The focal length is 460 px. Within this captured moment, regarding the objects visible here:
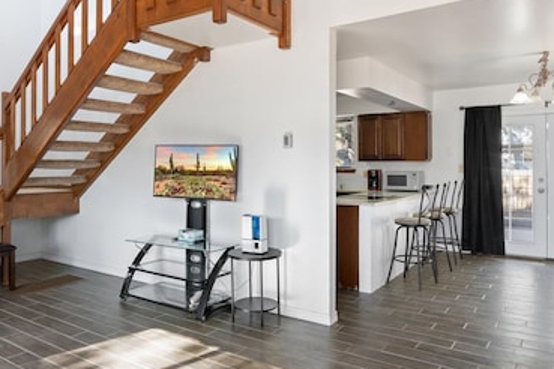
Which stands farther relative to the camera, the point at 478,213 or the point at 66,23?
the point at 478,213

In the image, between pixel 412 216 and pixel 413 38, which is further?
pixel 412 216

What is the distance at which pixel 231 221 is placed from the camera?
4.44 meters

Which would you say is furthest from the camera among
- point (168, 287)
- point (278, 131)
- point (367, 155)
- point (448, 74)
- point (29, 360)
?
point (367, 155)

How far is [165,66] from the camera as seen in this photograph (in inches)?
174

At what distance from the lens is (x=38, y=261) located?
6.05 metres

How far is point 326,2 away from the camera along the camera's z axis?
12.2 feet

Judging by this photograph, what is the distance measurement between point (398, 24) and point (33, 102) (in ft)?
11.7

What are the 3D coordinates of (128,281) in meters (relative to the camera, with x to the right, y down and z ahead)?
(-1.47, 0.95, 4.42)

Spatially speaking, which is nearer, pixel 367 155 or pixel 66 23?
pixel 66 23

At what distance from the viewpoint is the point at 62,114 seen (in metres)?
4.14

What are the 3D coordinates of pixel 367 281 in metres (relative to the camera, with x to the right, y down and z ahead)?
(0.93, 1.01, 4.84)

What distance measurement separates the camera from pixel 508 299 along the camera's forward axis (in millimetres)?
4620

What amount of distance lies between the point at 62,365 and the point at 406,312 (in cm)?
284

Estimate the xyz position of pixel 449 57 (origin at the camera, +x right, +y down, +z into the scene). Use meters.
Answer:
(1.84, -1.36, 5.00)

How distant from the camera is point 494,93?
22.4 feet

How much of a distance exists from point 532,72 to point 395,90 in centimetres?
173

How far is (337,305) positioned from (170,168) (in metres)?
2.09

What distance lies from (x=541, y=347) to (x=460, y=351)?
2.06 ft

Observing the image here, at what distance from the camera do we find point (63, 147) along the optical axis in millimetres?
4623

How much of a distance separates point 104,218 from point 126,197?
0.50 meters

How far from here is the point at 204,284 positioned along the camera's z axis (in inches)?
162

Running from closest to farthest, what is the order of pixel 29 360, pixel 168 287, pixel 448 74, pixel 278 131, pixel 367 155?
pixel 29 360 < pixel 278 131 < pixel 168 287 < pixel 448 74 < pixel 367 155
